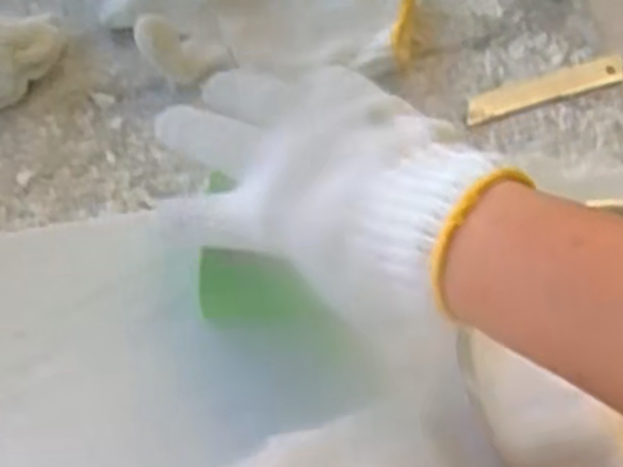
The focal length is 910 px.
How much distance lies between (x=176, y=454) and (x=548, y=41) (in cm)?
31.4

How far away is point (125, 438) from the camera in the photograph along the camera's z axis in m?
0.445

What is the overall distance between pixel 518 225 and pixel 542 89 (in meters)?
0.243

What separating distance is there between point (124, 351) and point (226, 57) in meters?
0.185

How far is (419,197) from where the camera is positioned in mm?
322

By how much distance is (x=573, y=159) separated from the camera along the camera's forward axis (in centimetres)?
49.6

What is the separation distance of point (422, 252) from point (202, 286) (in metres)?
0.154

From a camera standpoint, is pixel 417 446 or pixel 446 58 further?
pixel 446 58

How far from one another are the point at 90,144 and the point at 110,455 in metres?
0.177

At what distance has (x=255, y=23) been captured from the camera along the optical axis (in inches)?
21.28

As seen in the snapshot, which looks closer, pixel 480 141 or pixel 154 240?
pixel 154 240

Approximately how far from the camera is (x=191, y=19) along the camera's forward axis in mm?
543

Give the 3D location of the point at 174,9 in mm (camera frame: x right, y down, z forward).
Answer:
(-81, -133, 544)

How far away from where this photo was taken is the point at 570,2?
55.2 cm

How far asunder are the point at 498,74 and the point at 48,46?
0.261m

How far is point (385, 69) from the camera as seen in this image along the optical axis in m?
0.515

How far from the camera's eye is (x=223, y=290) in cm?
43.8

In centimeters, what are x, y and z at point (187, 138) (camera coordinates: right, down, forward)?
(-5.6, -4.3, 41.4)

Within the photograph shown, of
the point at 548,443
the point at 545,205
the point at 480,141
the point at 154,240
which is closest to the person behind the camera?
the point at 545,205

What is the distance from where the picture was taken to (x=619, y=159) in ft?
1.625

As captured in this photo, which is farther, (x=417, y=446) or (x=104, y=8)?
(x=104, y=8)

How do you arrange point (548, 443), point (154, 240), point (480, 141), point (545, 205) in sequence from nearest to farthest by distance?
point (545, 205) < point (548, 443) < point (154, 240) < point (480, 141)

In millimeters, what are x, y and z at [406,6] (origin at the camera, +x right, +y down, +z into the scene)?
(56, -133, 537)
